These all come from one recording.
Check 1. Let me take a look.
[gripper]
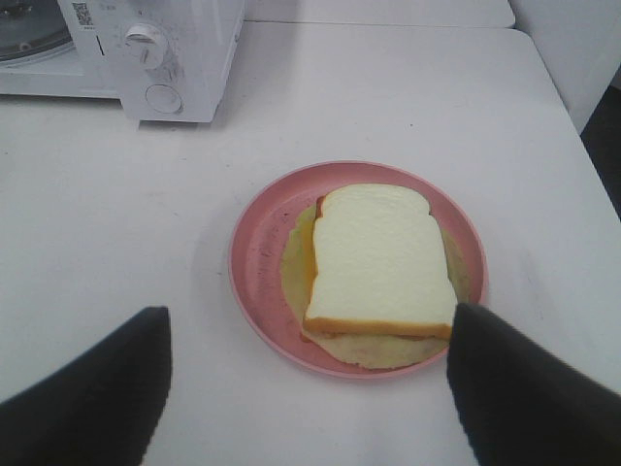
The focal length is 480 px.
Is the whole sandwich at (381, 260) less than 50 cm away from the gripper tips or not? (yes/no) yes
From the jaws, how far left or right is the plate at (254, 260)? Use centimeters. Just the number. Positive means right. -4.2
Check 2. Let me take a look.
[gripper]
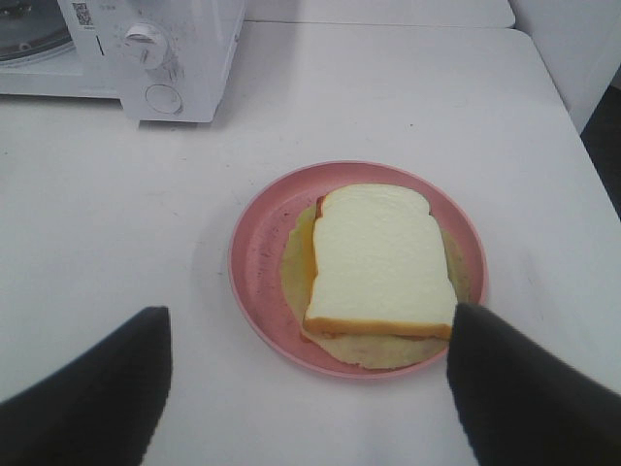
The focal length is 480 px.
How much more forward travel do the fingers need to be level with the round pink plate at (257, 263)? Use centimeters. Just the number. 27.3
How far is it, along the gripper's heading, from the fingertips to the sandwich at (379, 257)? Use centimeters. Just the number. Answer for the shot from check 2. 22.7
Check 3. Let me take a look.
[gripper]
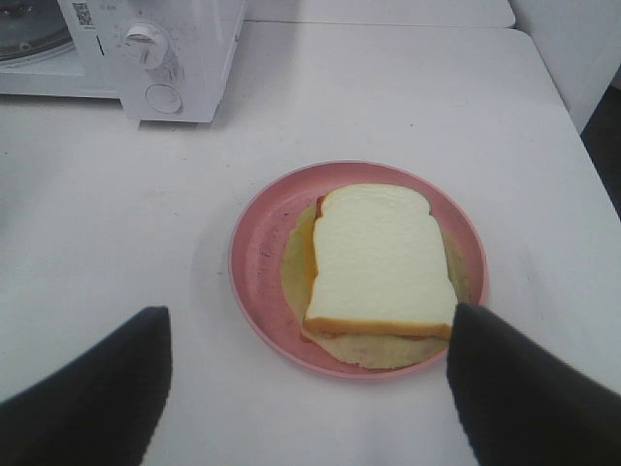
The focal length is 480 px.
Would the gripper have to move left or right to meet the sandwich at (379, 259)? right
